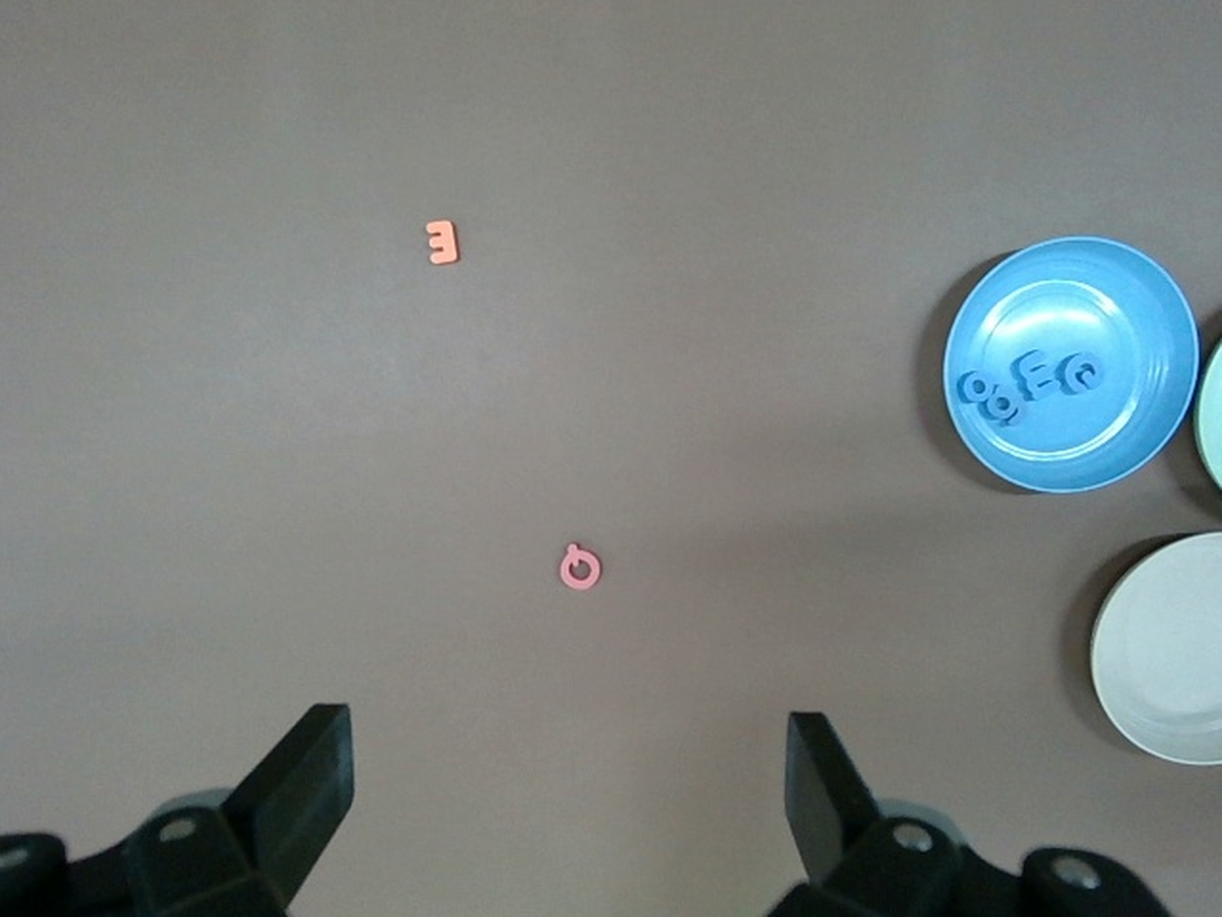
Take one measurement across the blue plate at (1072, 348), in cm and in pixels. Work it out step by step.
Actual span ≈ 19.6 cm
Opposite edges: (1071, 237), (1071, 491)
Apparent span = 491 − 237 = 254 px
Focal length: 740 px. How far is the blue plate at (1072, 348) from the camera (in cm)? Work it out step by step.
Distance = focal length × actual span ÷ apparent span = 740 × 19.6 ÷ 254 = 57.1 cm
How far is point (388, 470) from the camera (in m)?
0.606
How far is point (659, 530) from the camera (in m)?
0.611
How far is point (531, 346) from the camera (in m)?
0.594
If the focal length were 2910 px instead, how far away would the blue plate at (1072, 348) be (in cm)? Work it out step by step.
Distance = focal length × actual span ÷ apparent span = 2910 × 19.6 ÷ 254 = 224.6 cm
